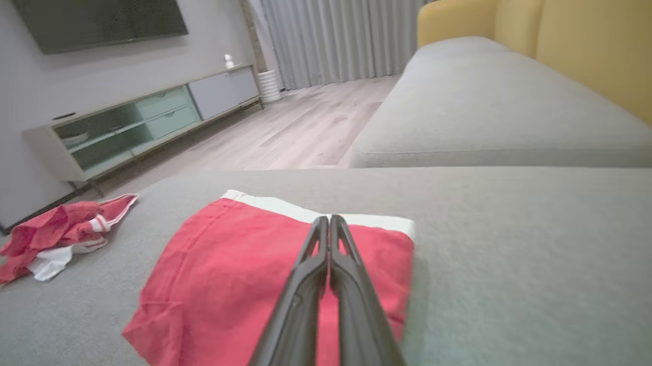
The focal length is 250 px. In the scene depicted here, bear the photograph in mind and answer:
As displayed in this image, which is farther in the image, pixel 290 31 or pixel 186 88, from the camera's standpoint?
pixel 290 31

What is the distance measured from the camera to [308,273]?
2.94 inches

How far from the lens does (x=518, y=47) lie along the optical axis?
53.02 inches

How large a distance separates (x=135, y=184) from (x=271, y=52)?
260.1 centimetres

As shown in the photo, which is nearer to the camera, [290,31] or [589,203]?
[589,203]

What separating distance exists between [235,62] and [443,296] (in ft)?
11.171

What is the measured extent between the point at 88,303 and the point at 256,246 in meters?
0.227

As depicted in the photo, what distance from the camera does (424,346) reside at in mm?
143

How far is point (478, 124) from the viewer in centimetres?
49.5

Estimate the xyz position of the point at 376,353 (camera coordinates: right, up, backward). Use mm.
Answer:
(11, -38, -52)

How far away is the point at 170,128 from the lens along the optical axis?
202.0cm

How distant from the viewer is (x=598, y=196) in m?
0.230

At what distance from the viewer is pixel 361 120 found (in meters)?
1.894

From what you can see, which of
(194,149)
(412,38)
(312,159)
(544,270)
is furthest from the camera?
(412,38)

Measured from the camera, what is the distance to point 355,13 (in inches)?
126.39

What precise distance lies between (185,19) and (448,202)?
3.043 meters

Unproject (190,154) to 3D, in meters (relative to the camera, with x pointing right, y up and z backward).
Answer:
(-1.060, 0.221, -2.001)

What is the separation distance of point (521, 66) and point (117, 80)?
251.6cm

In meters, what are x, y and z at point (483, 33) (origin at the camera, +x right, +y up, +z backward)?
(1.297, 1.234, -2.128)

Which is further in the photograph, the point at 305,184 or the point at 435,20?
the point at 435,20

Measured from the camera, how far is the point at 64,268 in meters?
0.310

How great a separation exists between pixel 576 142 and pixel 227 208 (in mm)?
534

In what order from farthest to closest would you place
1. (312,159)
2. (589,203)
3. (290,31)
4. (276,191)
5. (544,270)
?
(290,31) → (312,159) → (276,191) → (589,203) → (544,270)
